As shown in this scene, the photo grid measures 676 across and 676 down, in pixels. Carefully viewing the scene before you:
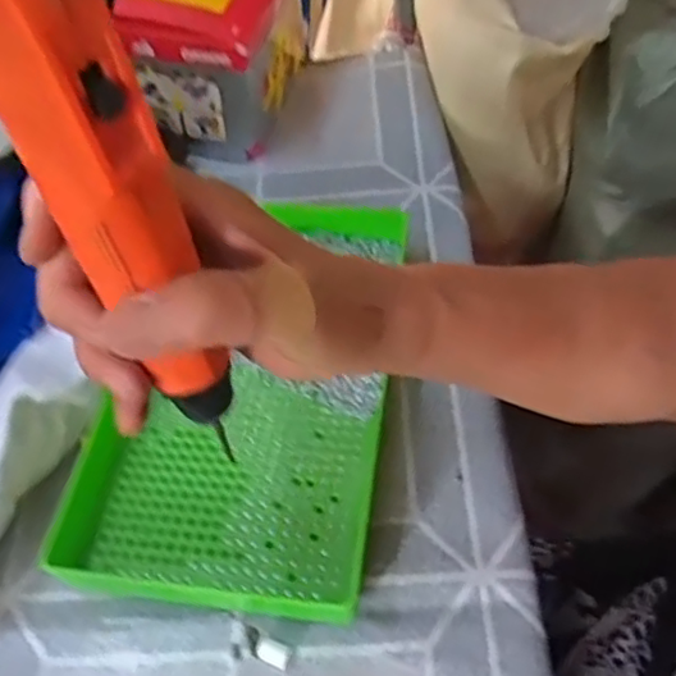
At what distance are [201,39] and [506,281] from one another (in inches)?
10.51

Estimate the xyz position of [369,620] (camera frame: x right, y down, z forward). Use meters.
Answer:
(0.015, 0.132, 0.336)

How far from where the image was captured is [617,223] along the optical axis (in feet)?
1.81

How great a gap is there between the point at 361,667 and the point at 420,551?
61 mm

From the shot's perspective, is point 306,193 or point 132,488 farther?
point 306,193

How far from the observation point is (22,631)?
13.51 inches

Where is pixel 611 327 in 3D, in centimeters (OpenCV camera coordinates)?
(12.4, -0.5, 32.7)

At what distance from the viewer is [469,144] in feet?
1.83

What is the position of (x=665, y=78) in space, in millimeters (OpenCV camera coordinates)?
(234, -185, 515)

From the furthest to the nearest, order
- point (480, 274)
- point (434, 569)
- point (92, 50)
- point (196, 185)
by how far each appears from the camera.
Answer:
point (434, 569) → point (480, 274) → point (196, 185) → point (92, 50)

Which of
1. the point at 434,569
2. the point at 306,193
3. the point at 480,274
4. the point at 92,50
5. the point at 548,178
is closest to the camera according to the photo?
the point at 92,50

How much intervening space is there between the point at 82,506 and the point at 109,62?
241 millimetres

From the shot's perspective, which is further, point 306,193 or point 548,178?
point 548,178

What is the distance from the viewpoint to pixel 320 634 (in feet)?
1.10

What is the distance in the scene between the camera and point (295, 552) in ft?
1.14

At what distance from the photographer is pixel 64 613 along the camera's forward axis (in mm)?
348

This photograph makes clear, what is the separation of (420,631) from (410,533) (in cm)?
4.8

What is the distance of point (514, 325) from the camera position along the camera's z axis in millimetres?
302

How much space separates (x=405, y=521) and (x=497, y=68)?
31.2cm

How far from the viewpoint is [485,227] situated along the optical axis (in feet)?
2.03

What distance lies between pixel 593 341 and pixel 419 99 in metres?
0.30

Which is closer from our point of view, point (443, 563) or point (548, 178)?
point (443, 563)

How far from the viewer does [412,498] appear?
372mm
